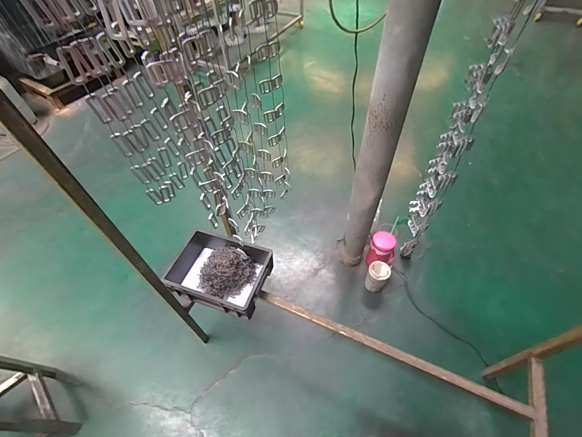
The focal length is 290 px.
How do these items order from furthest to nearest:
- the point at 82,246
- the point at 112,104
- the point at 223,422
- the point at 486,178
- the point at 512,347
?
the point at 486,178 → the point at 82,246 → the point at 512,347 → the point at 223,422 → the point at 112,104

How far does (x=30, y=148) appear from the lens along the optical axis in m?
0.490

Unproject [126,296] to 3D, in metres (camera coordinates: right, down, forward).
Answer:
(-0.828, 0.393, 1.466)

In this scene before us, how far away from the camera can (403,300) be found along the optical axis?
4.717 ft

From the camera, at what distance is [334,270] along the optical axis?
158.0 centimetres

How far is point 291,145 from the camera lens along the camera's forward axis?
99.75 inches

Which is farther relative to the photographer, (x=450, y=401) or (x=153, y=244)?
(x=153, y=244)

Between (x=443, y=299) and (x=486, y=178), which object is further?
(x=486, y=178)

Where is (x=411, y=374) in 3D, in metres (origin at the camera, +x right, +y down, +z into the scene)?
(0.503, 0.653, 1.216)

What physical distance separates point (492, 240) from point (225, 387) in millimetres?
1594

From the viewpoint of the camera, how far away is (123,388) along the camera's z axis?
125.6 cm

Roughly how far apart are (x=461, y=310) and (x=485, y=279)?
253mm

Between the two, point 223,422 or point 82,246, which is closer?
point 223,422

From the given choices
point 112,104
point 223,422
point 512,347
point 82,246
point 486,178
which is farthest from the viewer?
point 486,178

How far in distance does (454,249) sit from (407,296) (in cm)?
42.4

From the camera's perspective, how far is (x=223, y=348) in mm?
1325

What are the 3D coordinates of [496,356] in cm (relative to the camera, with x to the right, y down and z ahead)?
(90.8, 61.2, 128.8)

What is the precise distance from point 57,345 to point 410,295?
1720mm

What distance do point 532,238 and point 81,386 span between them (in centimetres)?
234.2

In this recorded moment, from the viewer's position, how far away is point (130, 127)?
523 millimetres

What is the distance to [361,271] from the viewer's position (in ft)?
5.057

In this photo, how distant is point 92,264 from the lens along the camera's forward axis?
156.2cm

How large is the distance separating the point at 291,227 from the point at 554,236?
1418 mm
